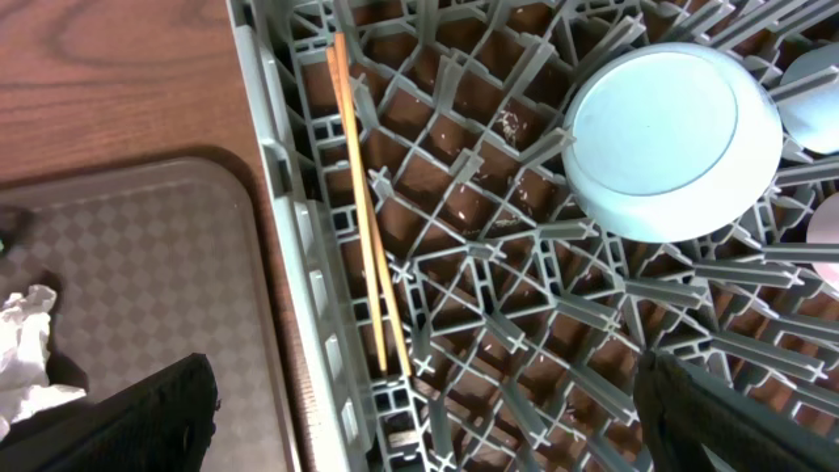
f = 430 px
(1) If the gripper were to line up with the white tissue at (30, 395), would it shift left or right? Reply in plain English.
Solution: For the white tissue, it's left.
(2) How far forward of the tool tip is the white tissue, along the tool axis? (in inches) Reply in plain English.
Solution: 6 inches.
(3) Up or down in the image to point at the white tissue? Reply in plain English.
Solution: Direction: down.
